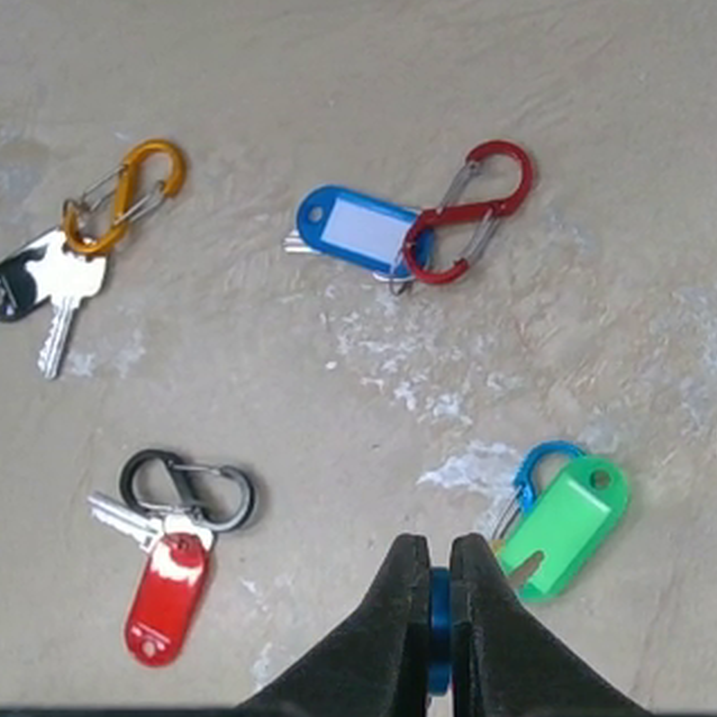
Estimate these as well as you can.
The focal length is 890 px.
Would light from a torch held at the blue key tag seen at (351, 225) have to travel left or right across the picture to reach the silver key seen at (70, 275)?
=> left
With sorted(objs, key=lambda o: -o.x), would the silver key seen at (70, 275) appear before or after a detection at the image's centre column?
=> after
